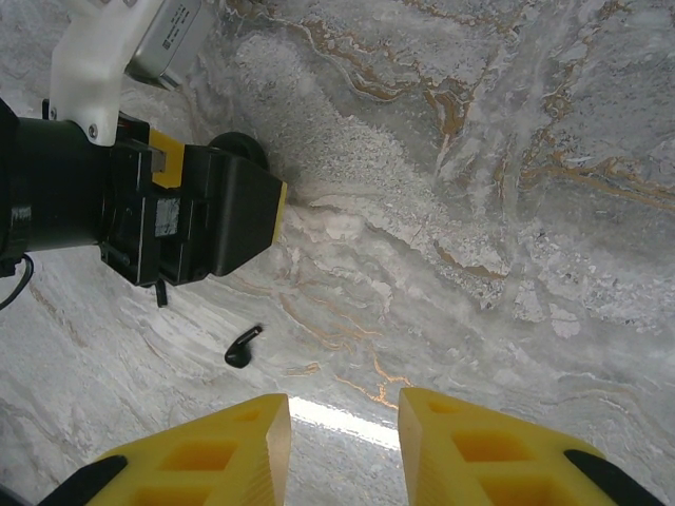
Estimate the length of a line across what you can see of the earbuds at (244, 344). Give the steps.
True span ≈ 3.2 cm
Opposite edges: (232, 365), (257, 324)
Span in the image = sqrt((257 - 232)^2 + (365 - 324)^2) = 48 px
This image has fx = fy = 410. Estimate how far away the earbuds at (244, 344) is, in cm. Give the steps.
Depth = focal length * true span / span in the image = 410 * 3.2 / 48 = 27.3 cm
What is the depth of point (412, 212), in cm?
22.6
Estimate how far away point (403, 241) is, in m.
0.228
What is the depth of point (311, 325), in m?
0.254
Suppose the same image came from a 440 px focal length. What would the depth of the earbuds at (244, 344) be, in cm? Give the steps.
Depth = focal length * true span / span in the image = 440 * 3.2 / 48 = 29.3 cm
